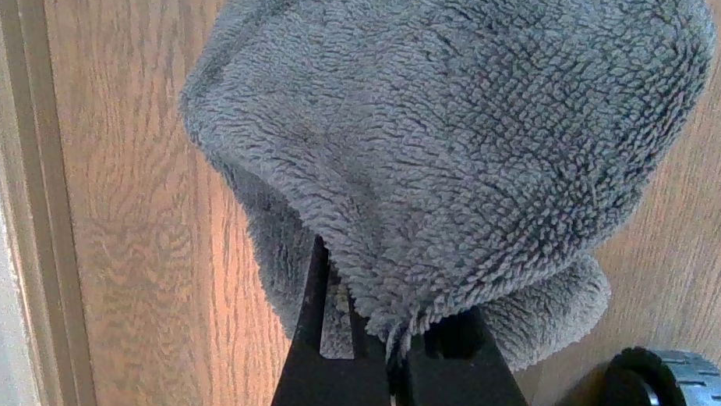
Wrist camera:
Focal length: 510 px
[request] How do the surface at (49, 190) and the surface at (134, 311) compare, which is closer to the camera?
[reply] The surface at (49, 190).
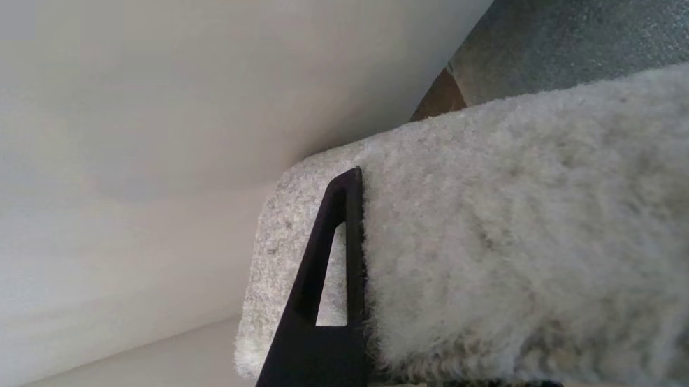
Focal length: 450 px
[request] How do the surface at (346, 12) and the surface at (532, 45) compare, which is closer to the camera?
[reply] The surface at (346, 12).
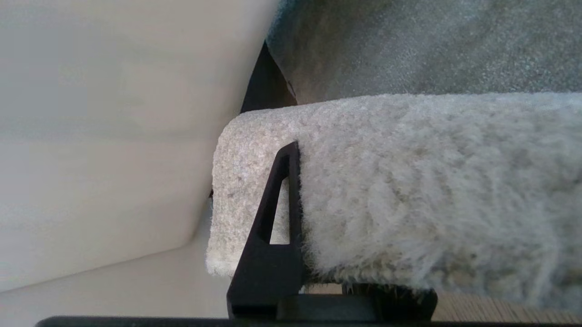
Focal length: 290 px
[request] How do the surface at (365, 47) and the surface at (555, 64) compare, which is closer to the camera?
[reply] The surface at (555, 64).
